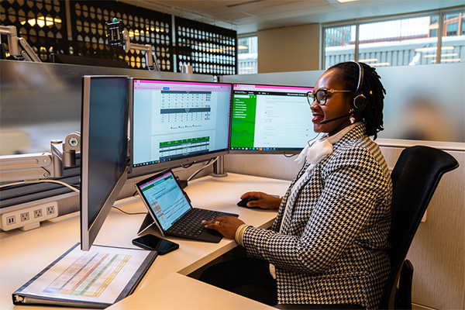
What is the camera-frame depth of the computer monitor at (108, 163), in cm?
79.3
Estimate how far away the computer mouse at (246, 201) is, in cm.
153.7
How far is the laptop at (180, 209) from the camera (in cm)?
123.5
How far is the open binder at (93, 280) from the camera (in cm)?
85.9
